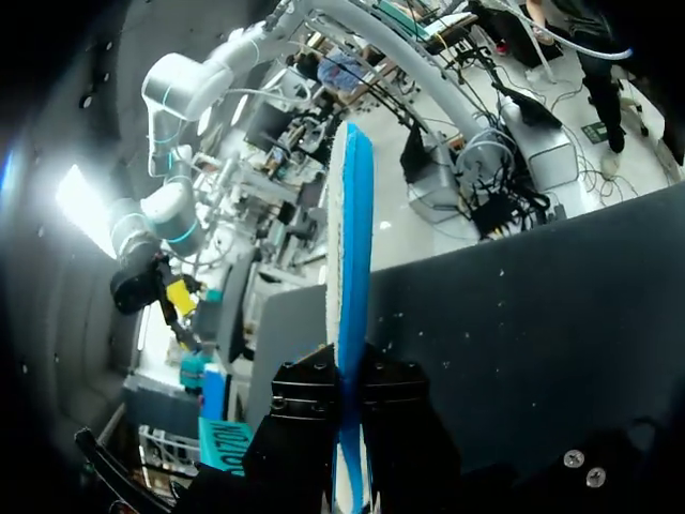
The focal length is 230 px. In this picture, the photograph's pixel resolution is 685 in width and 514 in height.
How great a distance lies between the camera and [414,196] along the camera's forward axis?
945 mm

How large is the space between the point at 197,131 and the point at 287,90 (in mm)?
2088

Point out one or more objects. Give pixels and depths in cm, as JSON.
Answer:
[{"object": "insole", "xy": [350, 245], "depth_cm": 7.2}]

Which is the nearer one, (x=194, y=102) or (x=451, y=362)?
(x=451, y=362)

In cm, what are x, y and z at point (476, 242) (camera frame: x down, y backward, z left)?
(-8.9, -86.0, -55.0)

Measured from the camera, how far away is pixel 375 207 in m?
1.756

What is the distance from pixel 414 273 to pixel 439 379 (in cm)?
12.5

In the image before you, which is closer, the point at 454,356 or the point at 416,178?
the point at 454,356

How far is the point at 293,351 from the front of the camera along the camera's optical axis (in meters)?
0.430

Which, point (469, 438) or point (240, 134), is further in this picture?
point (240, 134)

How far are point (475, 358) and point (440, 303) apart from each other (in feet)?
0.229

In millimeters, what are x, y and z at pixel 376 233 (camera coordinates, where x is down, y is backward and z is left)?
(-211, -1624, -200)

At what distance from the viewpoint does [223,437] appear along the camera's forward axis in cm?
37.9

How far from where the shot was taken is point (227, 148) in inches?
177.47

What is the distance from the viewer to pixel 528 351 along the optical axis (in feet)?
0.420

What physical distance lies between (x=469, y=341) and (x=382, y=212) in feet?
5.070

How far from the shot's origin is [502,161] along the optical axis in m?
0.721

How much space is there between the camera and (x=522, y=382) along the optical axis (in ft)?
0.395
